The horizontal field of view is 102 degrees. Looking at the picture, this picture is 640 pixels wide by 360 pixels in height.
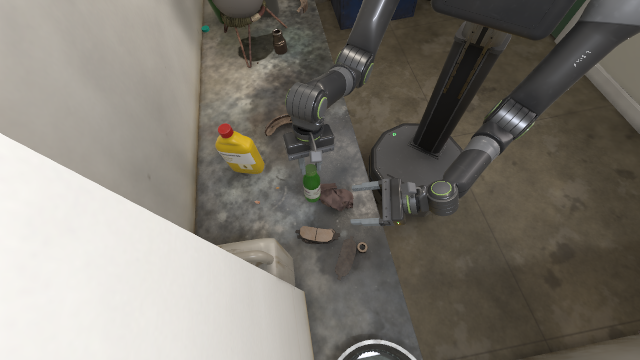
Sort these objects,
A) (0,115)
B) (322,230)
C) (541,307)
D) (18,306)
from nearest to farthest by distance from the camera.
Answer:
1. (18,306)
2. (0,115)
3. (322,230)
4. (541,307)

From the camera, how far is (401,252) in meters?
1.48

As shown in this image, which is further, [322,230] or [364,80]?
[322,230]

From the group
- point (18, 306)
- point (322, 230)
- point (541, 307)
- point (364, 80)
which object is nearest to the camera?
point (18, 306)

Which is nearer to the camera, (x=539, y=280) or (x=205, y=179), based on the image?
(x=205, y=179)

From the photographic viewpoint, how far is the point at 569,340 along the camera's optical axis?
1240 millimetres

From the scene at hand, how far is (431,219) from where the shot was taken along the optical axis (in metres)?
1.55

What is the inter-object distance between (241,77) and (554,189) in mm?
1875

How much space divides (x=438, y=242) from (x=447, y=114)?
28.64 inches

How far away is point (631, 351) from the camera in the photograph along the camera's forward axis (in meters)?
1.03

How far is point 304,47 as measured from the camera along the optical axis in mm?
1226

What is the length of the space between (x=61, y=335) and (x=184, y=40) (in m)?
1.28

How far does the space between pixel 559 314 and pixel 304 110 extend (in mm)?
1650

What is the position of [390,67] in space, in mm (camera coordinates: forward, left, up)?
(2127, -572, 914)

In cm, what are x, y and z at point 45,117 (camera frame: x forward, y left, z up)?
(43.9, 46.0, 10.5)

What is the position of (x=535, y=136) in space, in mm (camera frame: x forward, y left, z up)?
(1744, -1434, 290)

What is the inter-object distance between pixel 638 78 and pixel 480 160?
2028 mm

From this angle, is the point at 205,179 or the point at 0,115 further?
the point at 205,179

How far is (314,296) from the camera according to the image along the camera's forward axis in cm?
74.5

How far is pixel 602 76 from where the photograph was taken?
1836 mm

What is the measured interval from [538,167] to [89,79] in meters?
2.16

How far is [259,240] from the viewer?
581 millimetres

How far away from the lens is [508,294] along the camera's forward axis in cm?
134.4
